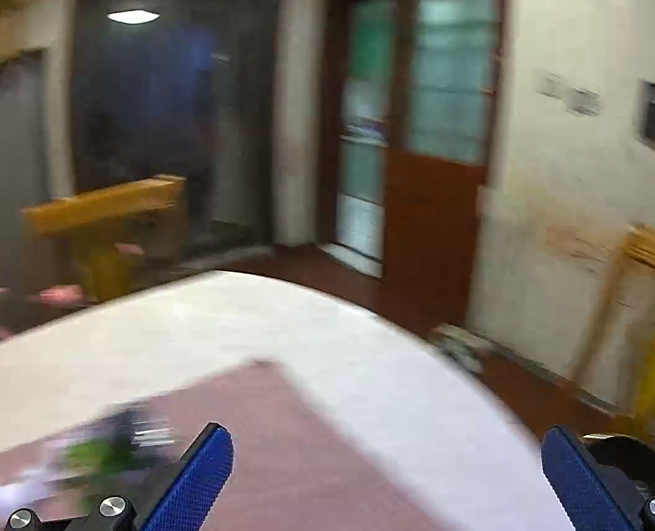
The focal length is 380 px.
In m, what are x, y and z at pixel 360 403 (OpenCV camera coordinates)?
(0.036, 0.161, 0.424)

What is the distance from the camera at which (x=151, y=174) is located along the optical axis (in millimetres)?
2466

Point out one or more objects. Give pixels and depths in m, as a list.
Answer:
- woven pink mat [325,493]: 0.307 m
- white round table [276,325]: 0.590 m

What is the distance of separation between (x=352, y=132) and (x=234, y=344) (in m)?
2.68

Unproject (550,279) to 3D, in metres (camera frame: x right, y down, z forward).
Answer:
(0.981, 0.039, 1.489)

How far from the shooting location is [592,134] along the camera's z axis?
3.880 ft

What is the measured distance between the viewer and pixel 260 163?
284.5 centimetres

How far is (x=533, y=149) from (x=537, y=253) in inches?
18.59

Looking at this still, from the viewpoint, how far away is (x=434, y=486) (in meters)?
0.31

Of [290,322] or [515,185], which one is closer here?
[290,322]

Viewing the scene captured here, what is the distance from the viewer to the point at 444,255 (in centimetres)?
201.2

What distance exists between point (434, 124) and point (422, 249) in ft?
2.52

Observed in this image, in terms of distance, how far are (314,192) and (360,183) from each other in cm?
37.5

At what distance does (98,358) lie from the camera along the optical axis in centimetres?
50.8

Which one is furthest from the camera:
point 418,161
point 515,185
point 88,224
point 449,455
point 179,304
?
point 418,161

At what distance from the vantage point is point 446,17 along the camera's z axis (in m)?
1.82

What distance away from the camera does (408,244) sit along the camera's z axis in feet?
7.35

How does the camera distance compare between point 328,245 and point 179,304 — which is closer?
point 179,304
